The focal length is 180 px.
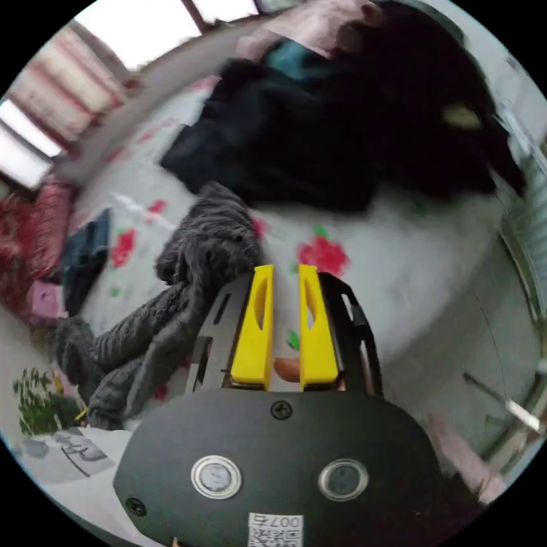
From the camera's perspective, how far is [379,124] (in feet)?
0.684

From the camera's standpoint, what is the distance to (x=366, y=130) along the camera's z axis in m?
0.227

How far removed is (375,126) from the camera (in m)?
0.214

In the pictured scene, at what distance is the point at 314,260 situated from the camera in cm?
29.1

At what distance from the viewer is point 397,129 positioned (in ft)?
0.652

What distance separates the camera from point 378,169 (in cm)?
27.0

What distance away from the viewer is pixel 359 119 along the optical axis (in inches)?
8.54

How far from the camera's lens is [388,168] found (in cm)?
26.4
